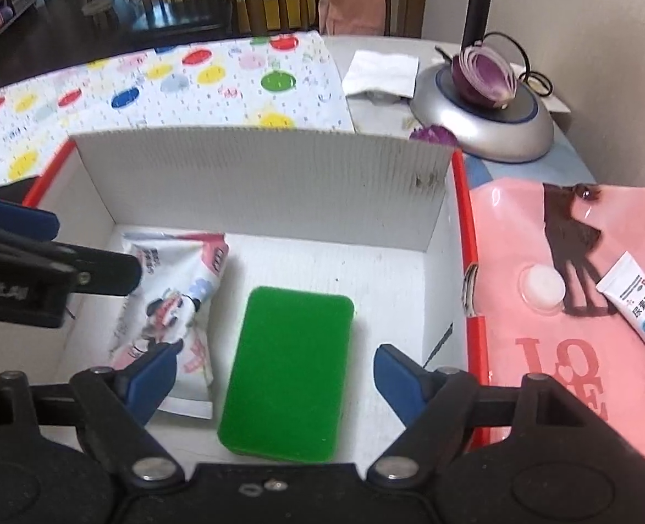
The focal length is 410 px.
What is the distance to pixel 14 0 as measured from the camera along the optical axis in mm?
2535

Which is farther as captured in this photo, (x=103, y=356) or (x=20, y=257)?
(x=103, y=356)

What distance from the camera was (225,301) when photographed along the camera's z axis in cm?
30.4

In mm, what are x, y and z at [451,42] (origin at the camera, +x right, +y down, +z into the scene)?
(303, -490, 799)

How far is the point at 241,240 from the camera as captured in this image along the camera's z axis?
1.098 feet

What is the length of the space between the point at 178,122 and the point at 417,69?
0.317 metres

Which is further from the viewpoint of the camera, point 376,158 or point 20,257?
point 376,158

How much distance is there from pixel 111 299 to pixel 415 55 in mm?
495

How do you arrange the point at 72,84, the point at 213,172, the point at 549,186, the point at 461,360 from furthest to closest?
1. the point at 72,84
2. the point at 549,186
3. the point at 213,172
4. the point at 461,360

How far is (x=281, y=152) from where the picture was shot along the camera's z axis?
0.265m

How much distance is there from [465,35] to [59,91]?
58.4 cm

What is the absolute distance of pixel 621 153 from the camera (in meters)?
0.391

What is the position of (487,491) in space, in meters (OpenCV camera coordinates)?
(0.025, 0.034, 0.050)

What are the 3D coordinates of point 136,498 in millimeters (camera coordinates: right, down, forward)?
(-26, 34, 47)

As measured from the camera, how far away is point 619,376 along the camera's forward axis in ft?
0.841

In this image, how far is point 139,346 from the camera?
0.254 m

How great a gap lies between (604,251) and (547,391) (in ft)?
1.019

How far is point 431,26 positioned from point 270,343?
0.947 metres

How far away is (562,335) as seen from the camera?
27.5 cm

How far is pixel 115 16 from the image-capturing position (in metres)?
2.489

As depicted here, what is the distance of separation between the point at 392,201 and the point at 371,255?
5.6 cm

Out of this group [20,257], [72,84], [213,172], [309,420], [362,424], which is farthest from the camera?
[72,84]

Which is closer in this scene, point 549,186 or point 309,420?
point 309,420
